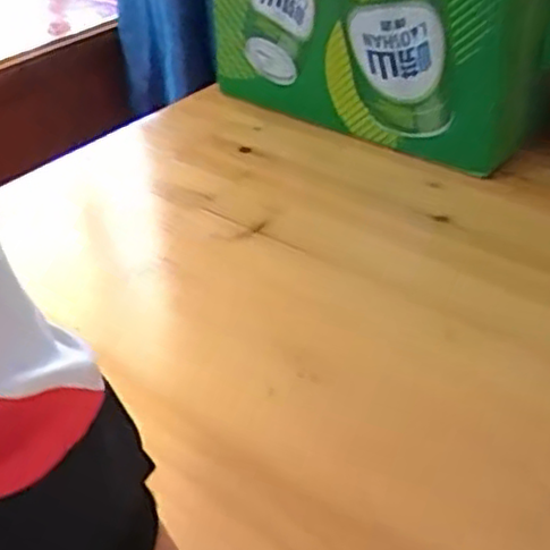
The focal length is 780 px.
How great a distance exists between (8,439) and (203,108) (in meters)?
0.525

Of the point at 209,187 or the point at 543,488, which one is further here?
the point at 209,187

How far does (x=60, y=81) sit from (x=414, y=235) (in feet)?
1.787

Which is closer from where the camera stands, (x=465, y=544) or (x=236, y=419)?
(x=465, y=544)

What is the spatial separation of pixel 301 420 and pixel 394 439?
4.7 cm

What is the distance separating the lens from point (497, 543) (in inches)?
13.49

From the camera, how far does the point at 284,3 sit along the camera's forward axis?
0.642 metres

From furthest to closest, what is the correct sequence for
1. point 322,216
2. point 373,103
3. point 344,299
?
point 373,103 → point 322,216 → point 344,299

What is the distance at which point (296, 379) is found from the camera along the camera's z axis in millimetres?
424

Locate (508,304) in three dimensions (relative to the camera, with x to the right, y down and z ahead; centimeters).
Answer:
(14.0, 1.7, 47.6)

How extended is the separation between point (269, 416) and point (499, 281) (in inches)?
7.11

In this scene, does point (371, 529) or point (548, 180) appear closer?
point (371, 529)

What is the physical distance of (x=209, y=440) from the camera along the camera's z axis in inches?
15.56

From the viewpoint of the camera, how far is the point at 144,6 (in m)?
0.895

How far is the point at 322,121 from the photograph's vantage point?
0.677m

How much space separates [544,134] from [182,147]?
0.291 metres

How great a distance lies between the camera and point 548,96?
57.0cm

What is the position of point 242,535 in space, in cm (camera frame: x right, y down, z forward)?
(-1.5, 11.5, 35.5)

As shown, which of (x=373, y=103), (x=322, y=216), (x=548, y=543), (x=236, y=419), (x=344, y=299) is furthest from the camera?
(x=373, y=103)

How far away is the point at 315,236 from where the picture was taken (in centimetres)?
53.9

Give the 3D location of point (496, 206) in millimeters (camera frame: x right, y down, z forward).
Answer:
(159, -49, 566)

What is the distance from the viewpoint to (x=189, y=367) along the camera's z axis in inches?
17.30

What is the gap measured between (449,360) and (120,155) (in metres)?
0.462
